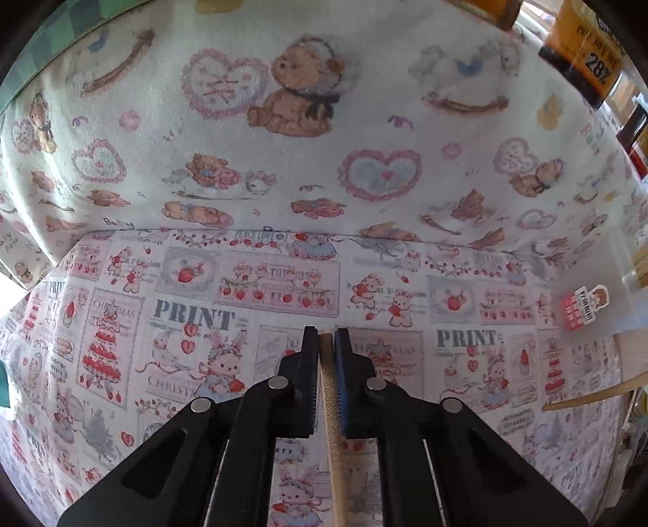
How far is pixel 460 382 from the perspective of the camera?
0.424ft

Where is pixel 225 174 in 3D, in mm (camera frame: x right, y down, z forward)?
(-42, -42, 96)

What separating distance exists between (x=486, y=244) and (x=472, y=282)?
0.03 meters

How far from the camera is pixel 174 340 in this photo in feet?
0.40

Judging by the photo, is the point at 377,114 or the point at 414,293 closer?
the point at 377,114

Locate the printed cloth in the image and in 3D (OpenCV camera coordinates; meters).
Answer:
(203, 316), at (-0.069, 0.026, 0.131)

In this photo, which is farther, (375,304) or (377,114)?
(375,304)

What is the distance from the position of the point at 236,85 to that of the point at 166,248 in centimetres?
12.5

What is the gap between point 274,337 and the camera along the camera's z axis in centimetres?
13.2

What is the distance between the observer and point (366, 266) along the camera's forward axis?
0.16 meters

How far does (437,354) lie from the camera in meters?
0.14

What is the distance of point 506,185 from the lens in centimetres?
10.4

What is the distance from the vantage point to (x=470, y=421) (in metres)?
0.06

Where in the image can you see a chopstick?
[333,409]

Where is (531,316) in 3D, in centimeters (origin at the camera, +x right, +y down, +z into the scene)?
(18.0, 3.9, 15.5)

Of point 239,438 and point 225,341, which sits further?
point 225,341

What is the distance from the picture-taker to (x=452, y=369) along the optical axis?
0.13 meters

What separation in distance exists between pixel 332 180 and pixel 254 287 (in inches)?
3.03

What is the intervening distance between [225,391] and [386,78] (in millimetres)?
156
